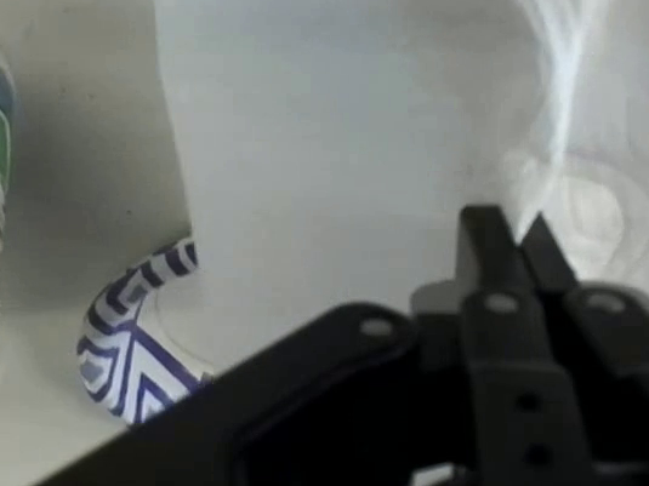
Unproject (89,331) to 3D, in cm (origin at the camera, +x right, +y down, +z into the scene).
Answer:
(-9.0, 3.4, 34.5)

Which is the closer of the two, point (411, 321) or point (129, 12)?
point (411, 321)

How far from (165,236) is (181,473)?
274 millimetres

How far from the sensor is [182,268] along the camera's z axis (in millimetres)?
327

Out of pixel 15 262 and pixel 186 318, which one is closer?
pixel 15 262

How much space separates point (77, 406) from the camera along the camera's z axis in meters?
0.44

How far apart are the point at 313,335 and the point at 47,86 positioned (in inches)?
8.58

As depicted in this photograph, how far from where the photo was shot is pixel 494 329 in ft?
0.40

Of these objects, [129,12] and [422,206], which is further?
[129,12]

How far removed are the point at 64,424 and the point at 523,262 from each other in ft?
1.17

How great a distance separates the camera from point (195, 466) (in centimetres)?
9.6

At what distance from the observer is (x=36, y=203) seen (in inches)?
13.56

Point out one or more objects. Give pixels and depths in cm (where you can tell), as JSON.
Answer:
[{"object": "patterned dish", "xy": [135, 349], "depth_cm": 38.5}, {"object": "white napkin", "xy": [330, 23]}]

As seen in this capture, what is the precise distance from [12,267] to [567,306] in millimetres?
287

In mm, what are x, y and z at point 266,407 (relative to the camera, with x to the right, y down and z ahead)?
(-7, 19, 106)

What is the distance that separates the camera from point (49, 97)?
31.0cm

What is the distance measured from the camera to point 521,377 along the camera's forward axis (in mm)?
104

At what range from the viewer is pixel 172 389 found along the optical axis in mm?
408
